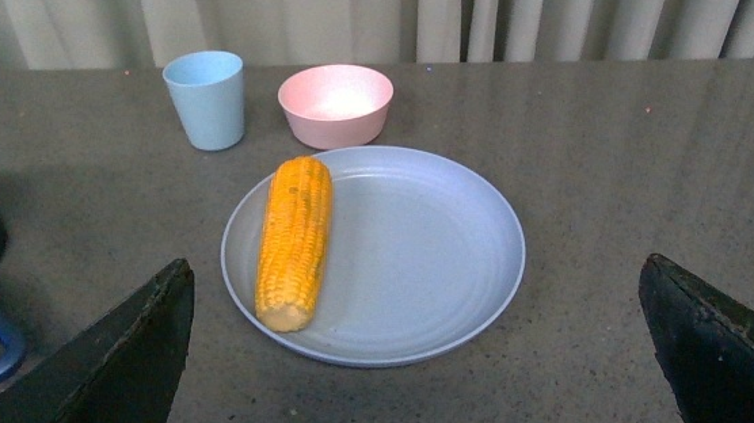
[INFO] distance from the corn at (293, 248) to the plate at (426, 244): 0.114 metres
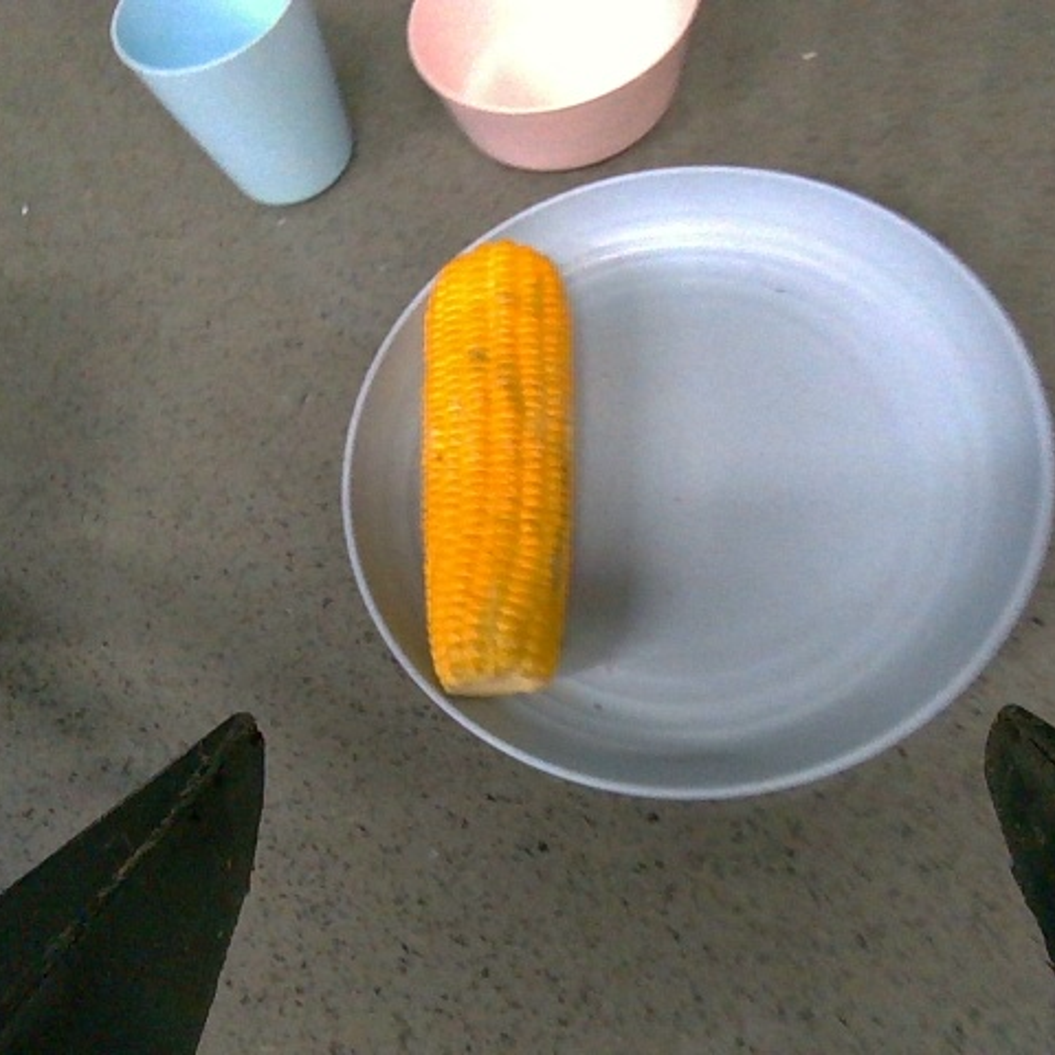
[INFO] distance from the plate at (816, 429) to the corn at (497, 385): 0.110 metres
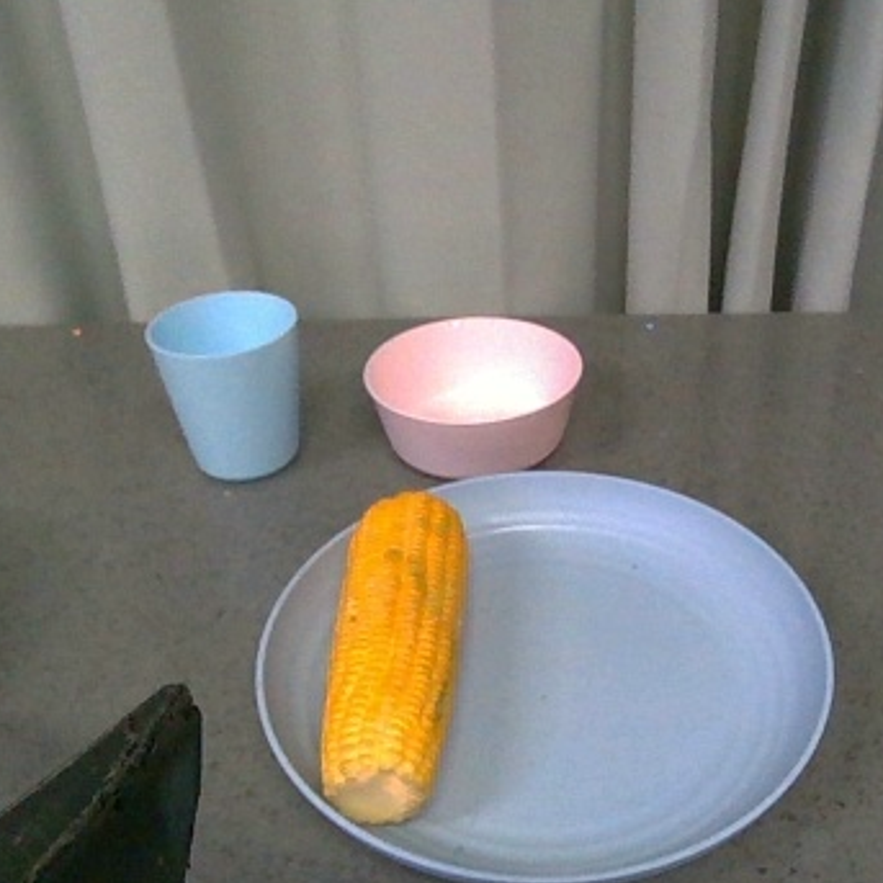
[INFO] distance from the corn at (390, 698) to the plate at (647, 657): 0.121 metres
